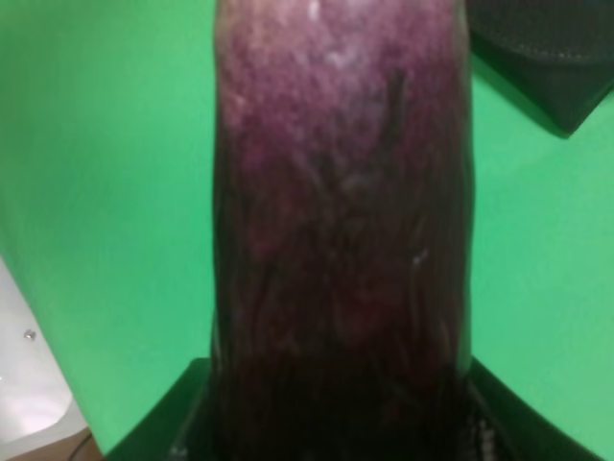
true distance the surface at x=508, y=360 to the surface at x=586, y=264 = 6.2 centimeters
farther from lens, the surface at x=138, y=266 or the surface at x=552, y=16 = The surface at x=138, y=266
the surface at x=598, y=416 camera distance = 31.3 centimeters
3D distance between the surface at x=105, y=424 and the surface at x=598, y=416 = 25.9 centimeters
